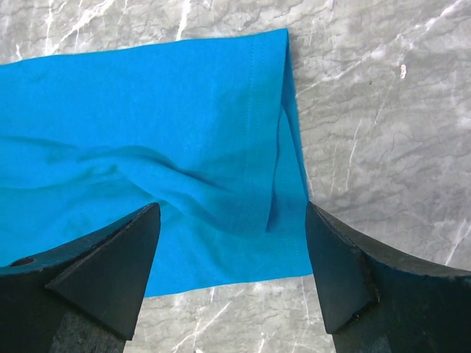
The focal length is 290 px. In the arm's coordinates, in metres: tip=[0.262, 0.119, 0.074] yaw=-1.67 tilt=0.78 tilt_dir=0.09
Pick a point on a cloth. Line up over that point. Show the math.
Cloth: pixel (184, 125)
Going straight down, the gripper lands at: (248, 192)
Error right in the image ~ -0.049 m
Error up in the image ~ 0.047 m
Image right, in the arm's axes = (cos(yaw), sin(yaw)) = (cos(-1.67), sin(-1.67)) = (-0.099, -0.995)
Image up, in the arm's axes = (-sin(yaw), cos(yaw)) = (0.995, -0.099)
Move = error right * image right + error up * image up = -0.049 * (-0.099, -0.995) + 0.047 * (0.995, -0.099) = (0.052, 0.044) m
New position = tip + move = (0.262, 0.119) + (0.052, 0.044) = (0.314, 0.163) m
Distance to move = sqrt(0.052**2 + 0.044**2) = 0.068 m
Lined up already (within 0.02 m)? 0.068 >= 0.02, so no
